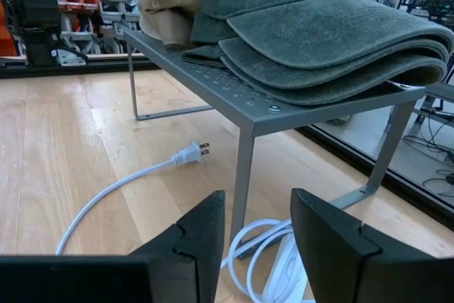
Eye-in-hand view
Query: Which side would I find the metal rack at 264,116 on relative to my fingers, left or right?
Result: right
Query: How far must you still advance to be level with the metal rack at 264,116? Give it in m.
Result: 0.082
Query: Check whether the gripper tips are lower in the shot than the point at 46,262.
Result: No.
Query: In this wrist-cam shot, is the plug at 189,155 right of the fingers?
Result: No.
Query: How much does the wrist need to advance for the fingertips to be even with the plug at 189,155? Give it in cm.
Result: 23.6
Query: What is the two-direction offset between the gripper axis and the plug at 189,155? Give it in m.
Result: left 0.065; down 0.070
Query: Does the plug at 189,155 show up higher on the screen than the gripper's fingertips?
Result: Yes.
